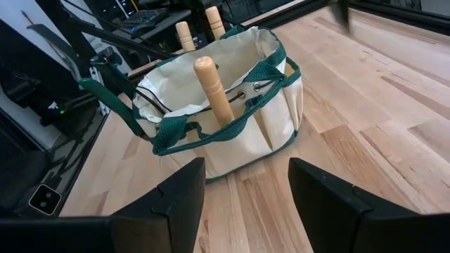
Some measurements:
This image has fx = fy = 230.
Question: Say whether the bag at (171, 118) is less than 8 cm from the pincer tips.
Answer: no

